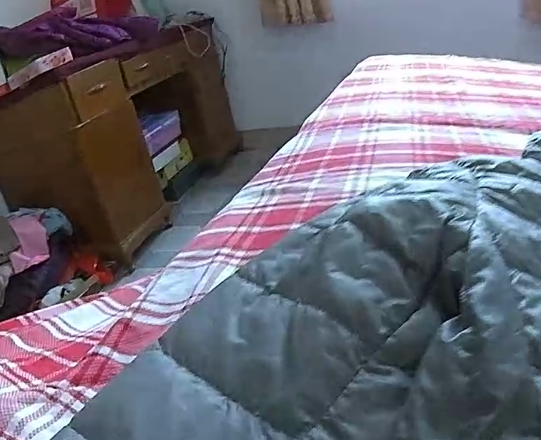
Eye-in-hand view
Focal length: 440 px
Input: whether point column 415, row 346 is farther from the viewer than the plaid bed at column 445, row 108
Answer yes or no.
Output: no
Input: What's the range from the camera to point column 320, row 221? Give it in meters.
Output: About 0.292 meters.
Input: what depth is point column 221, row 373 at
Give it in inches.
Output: Around 8.6 inches.
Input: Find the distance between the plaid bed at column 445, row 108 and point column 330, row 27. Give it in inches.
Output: Looks like 59.3 inches.
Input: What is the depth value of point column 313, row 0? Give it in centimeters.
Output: Close to 187.6 centimeters.
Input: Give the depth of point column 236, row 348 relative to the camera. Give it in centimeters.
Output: 23.0 centimeters or so.
